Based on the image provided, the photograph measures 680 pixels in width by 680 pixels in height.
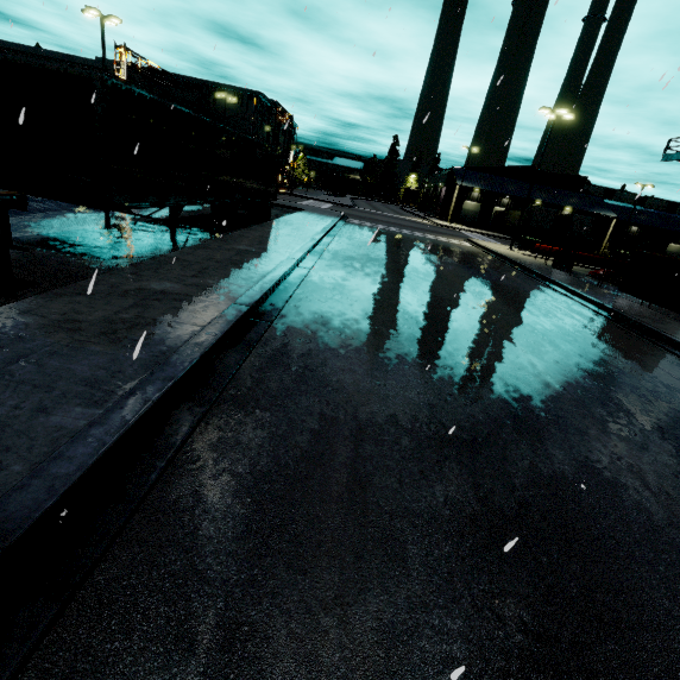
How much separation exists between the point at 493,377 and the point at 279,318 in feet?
13.6

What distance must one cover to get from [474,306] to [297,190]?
61547mm

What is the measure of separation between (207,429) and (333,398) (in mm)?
1656

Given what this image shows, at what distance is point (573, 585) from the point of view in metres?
3.00

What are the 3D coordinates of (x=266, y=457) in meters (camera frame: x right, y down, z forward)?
(-0.72, 1.17, 3.80)

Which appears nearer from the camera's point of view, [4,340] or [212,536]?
[212,536]

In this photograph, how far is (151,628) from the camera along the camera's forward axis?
89.8 inches

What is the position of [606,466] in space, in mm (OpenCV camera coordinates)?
(3366, 1596, 4656)

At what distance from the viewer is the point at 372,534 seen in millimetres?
3151

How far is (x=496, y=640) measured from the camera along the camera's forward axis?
2.51m

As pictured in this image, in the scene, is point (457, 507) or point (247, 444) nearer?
point (457, 507)

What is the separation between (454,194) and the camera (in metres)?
55.1

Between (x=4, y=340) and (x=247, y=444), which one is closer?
(x=247, y=444)

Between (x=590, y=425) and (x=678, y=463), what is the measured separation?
1099mm

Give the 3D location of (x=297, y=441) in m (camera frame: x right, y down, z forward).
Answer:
(-0.45, 1.10, 4.10)

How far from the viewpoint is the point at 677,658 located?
2587 mm

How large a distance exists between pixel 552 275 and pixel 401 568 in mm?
21008

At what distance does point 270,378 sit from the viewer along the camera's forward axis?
5.25 m

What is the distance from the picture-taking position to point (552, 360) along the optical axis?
8.02m

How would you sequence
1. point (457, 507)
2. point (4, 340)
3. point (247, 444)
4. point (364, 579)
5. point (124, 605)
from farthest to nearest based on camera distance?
point (4, 340) → point (247, 444) → point (457, 507) → point (364, 579) → point (124, 605)

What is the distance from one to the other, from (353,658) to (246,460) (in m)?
1.89

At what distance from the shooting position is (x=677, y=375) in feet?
28.4

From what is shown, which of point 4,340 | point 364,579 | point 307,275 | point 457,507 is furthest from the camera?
point 307,275
